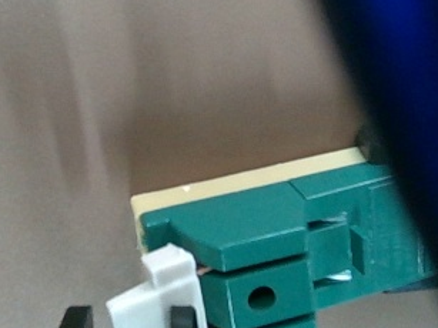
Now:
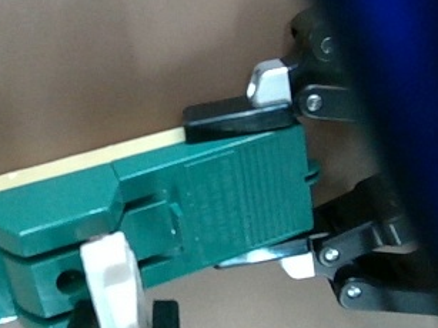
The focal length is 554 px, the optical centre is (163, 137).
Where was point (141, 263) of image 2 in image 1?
[316, 283]
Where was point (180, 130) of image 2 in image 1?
[354, 151]
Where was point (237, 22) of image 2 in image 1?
hidden
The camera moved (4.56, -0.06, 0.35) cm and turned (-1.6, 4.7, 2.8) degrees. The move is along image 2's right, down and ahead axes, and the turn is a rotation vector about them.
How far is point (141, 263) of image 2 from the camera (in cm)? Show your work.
Match in image 1: (316, 283)
Lens distortion: small
Corrected for the turn = (316, 283) rotated by (1.6, -4.7, -2.8) degrees = (274, 258)
Shift in x = 274 − 141 = 133 px
Pixels from centre = 274 − 163 = 111 px
Depth = (focal length × move right − pixels from centre × move ahead) ÷ shift = (554 × 4.56 − 111 × 0.35) ÷ 133 = (2526.24 − 38.85) ÷ 133 = 2487.39 ÷ 133 = 18.7 cm
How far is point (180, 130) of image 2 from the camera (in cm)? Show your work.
Match in image 1: (354, 151)
Lens distortion: small
Corrected for the turn = (354, 151) rotated by (1.6, -4.7, -2.8) degrees = (305, 127)
Shift in x = 305 − 180 = 125 px
Pixels from centre = 305 − 163 = 142 px
Depth = (focal length × move right − pixels from centre × move ahead) ÷ shift = (554 × 4.56 − 142 × 0.35) ÷ 125 = (2526.24 − 49.7) ÷ 125 = 2476.54 ÷ 125 = 19.8 cm
